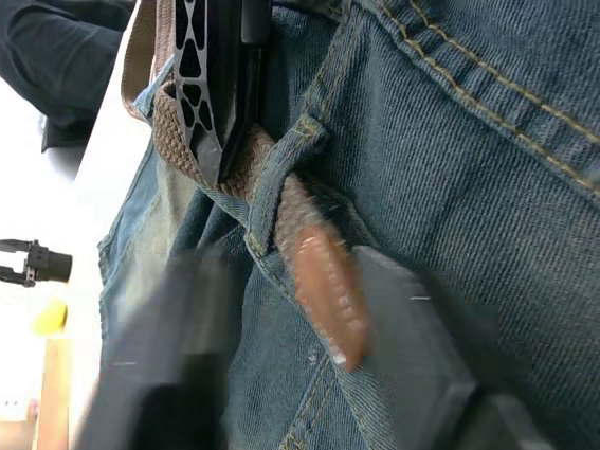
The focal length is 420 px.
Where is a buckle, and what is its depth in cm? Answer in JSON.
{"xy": [222, 34], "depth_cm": 14.9}
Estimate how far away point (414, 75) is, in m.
0.118
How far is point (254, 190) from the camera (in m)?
0.164
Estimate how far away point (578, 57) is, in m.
0.090
